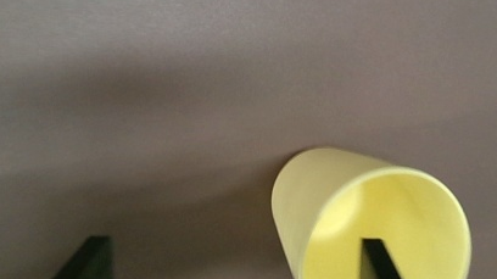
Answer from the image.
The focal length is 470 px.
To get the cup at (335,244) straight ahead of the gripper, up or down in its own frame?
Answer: The gripper should go down.
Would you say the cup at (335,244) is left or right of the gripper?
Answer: Confirmed: right.
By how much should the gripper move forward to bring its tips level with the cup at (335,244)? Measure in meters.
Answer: The cup at (335,244) is 0.101 m ahead.
